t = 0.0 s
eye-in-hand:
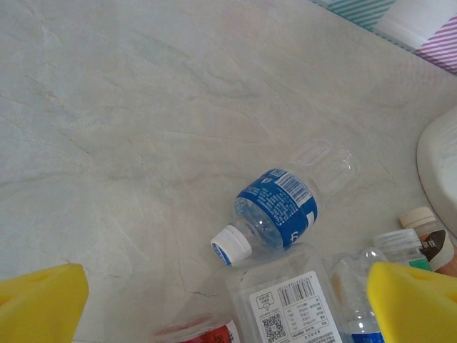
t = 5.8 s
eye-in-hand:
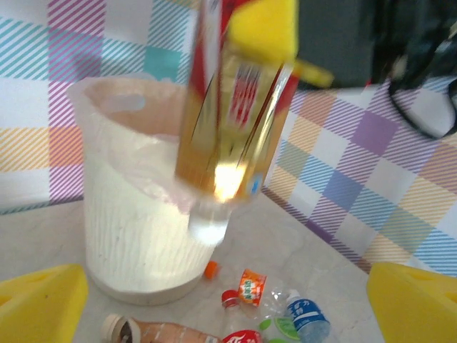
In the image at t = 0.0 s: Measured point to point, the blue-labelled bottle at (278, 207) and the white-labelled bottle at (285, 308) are 3 inches apart.
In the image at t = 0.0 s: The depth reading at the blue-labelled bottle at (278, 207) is 9 inches.
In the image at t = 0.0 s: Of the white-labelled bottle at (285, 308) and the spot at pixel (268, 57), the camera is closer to the white-labelled bottle at (285, 308).
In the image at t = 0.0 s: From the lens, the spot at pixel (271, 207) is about 9 inches away.
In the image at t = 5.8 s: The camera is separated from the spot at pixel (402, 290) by 3 inches.
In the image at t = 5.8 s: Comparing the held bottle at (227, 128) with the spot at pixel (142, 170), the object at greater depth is the spot at pixel (142, 170).
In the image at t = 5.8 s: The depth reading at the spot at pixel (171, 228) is 14 inches.
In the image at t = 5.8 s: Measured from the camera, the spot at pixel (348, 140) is 30 inches away.
